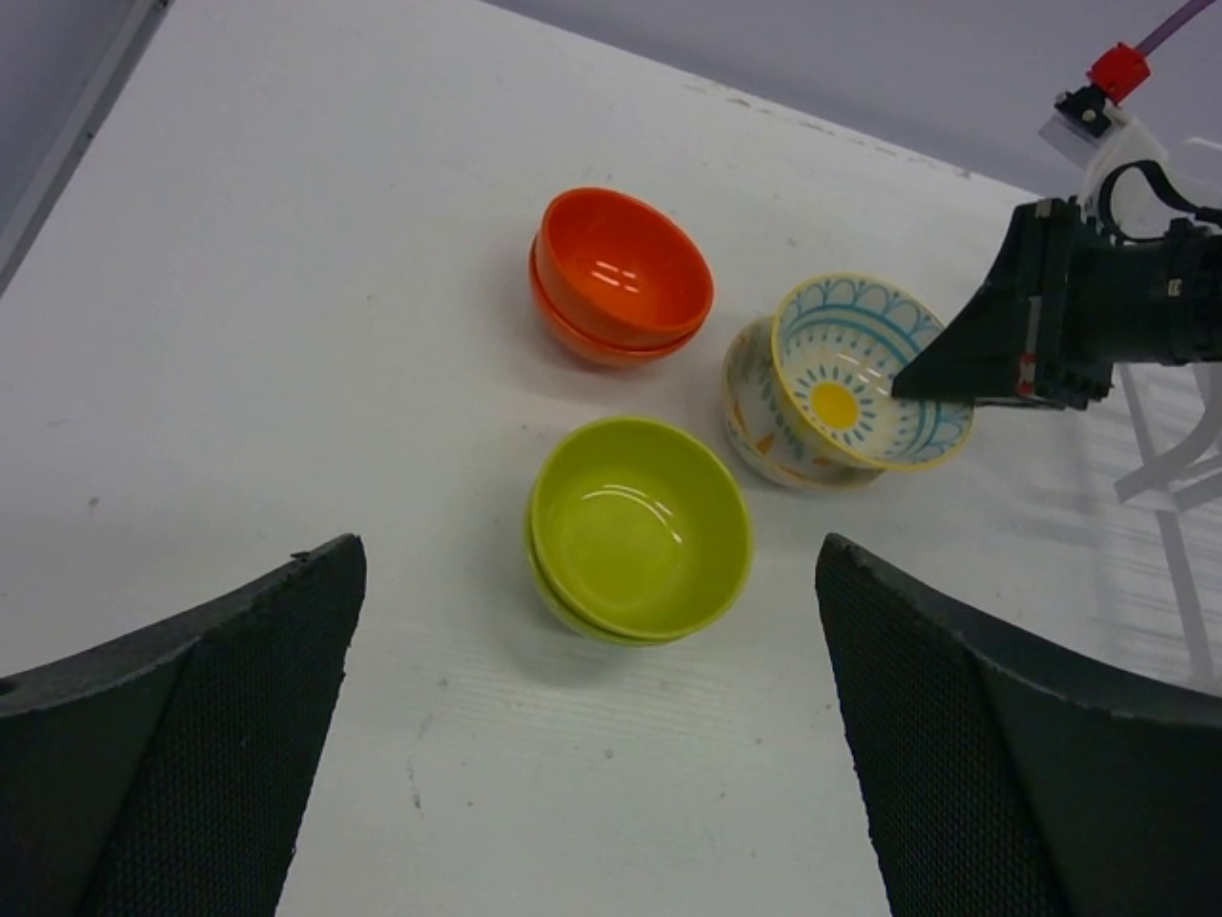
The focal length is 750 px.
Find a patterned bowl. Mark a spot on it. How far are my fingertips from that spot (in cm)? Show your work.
Where the fingertips would meet: pixel (581, 587), depth ≈ 14.8 cm
Patterned bowl: pixel (783, 453), depth ≈ 42.6 cm
Forward = object depth - fingertip depth = 42.6 - 14.8 = 27.8 cm
Right of the fingertips ≈ 10.0 cm
Down from the fingertips ≈ -3.1 cm
Straight-line distance = √(forward² + right² + down²) = √(27.8² + 10.0² + (-3.1)²) = 29.7 cm
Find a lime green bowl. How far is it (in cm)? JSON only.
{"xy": [638, 514], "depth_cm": 40.7}
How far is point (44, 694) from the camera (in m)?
0.076
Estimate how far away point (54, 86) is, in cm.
46.9
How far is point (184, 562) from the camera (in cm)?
36.0
